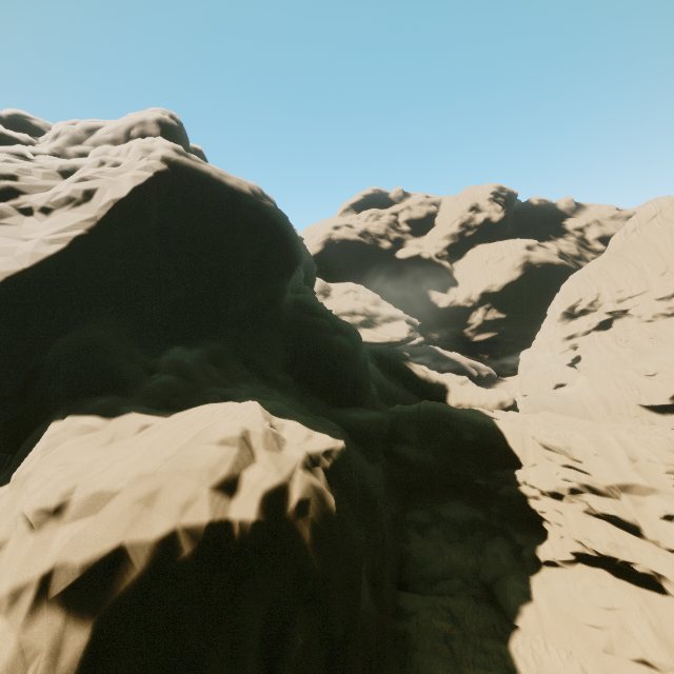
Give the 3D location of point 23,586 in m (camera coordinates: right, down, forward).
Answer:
(-5.79, 4.60, 6.23)

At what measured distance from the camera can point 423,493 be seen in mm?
16766

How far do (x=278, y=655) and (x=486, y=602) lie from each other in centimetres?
780

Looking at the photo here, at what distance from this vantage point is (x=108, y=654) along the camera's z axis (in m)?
5.95

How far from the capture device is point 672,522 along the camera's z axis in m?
11.2

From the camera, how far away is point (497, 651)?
364 inches

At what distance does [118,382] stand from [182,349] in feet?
11.8

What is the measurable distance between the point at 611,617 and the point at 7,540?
50.4ft

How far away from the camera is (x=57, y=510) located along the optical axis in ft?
23.6

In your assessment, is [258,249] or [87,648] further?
[258,249]

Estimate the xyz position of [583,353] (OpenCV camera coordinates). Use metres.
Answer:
(45.87, 3.03, 62.59)

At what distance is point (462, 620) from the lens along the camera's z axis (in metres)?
10.3

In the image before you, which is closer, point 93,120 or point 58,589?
point 58,589

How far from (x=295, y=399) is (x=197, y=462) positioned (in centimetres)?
919

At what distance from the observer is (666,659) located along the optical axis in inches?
337

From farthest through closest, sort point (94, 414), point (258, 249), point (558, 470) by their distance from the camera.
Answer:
point (258, 249), point (558, 470), point (94, 414)

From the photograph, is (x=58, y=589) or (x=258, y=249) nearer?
(x=58, y=589)

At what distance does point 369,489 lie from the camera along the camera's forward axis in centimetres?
1271

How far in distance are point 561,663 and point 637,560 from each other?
4159mm

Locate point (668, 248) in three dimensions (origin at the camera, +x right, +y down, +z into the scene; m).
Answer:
(55.04, -14.79, 56.00)

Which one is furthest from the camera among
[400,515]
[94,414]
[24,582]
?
[400,515]

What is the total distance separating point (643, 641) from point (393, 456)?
37.4 ft

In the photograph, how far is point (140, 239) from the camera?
685 inches
